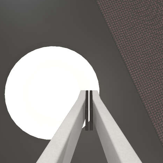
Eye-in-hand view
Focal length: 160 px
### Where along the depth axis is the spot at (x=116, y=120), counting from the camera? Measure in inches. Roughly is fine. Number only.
12

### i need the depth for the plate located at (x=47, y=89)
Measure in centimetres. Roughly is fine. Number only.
30

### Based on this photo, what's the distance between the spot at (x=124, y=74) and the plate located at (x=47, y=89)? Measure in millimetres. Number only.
152

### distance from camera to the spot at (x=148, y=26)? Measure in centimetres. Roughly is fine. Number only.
100

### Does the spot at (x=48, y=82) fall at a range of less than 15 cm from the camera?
no

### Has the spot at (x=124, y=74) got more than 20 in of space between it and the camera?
no

